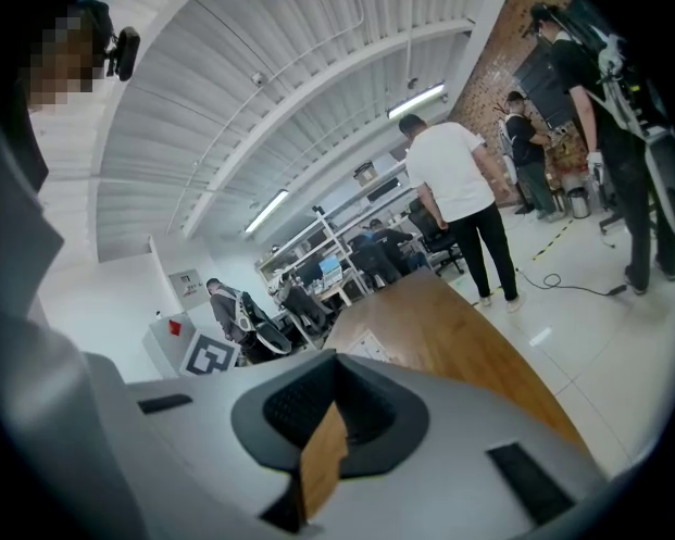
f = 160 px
distance from camera to the spot at (295, 205) ... 3.62 m.
the spot at (290, 150) compared to the spot at (375, 151), nearer ... The spot at (290, 150).
farther from lens, the spot at (436, 198) or the spot at (221, 352) ... The spot at (436, 198).
dist the spot at (295, 205) to the spot at (375, 151) ... 2.18 m.
viewer distance to the spot at (186, 242) ... 2.24 m.
camera range to the spot at (273, 146) ... 2.00 m.
